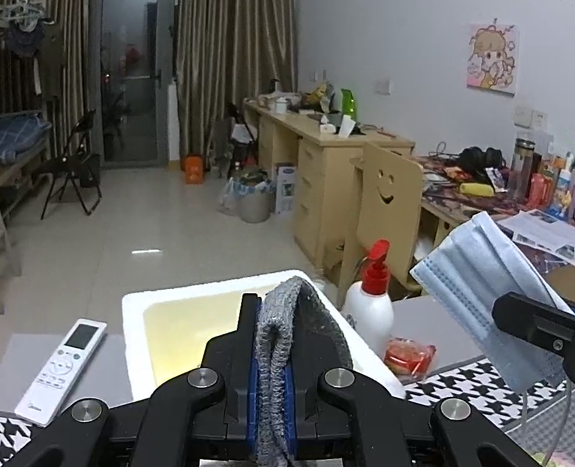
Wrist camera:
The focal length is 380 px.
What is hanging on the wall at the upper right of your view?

A cartoon character picture

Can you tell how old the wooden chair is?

No, I can't tell the chair's age from this photo.

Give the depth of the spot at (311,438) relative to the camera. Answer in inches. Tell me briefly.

The depth is 2.7 inches.

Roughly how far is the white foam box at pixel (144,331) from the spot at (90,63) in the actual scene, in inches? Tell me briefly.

roughly 147.3 inches

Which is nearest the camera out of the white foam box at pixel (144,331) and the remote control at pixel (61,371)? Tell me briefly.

Should be the white foam box.

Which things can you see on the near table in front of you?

White remote, white open box, white bottle with red pump, red packet

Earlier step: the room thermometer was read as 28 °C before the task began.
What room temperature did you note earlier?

28 °C

